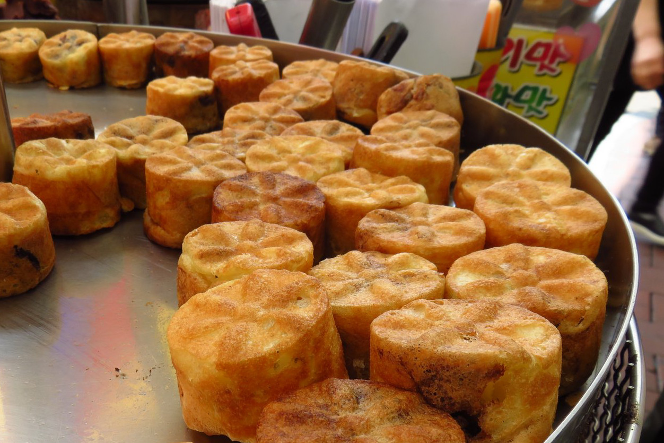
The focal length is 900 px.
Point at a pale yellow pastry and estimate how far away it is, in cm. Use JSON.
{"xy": [543, 297], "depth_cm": 39.6}
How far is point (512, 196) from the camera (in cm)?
45.2
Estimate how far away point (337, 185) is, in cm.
46.4
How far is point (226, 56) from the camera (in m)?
0.578
